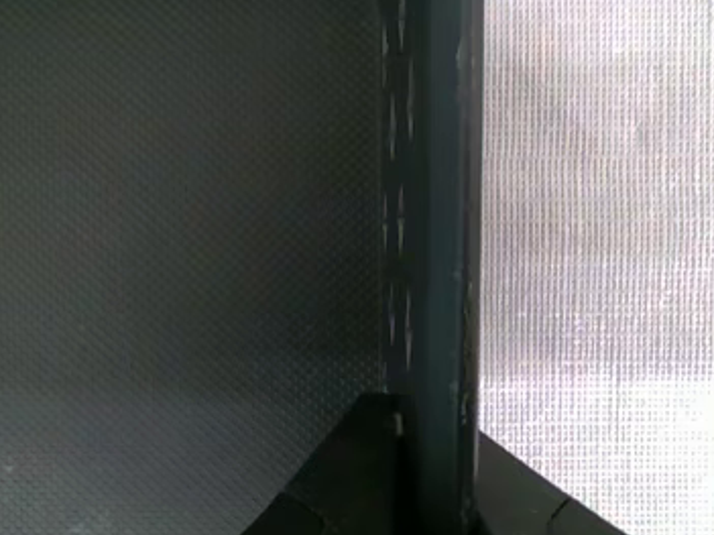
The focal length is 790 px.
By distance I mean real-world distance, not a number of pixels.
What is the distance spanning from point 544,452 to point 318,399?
0.04 m

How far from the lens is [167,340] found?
0.12 meters

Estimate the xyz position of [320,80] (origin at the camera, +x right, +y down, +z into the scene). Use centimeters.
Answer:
(-0.6, -2.9, 12.4)

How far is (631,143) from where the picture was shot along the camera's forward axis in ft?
0.41

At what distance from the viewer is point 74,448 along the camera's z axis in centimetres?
12.6

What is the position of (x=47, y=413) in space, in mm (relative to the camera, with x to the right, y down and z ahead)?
(-50, 24, 126)

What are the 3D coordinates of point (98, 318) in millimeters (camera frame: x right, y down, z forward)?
(-41, 8, 125)

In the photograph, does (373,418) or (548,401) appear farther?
(548,401)

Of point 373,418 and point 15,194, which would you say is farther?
point 15,194

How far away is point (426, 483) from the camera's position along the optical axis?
77mm

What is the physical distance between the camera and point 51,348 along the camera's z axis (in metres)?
0.13

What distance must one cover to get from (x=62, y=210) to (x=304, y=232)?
39 millimetres

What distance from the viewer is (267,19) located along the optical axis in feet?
0.41

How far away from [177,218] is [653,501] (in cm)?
8.8

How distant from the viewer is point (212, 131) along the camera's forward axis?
125 mm

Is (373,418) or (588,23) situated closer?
(373,418)

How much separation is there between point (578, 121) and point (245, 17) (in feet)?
0.18

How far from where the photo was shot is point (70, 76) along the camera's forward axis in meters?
0.12

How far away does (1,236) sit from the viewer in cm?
12.6

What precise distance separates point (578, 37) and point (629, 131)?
0.02m

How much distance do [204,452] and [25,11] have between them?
0.250 ft
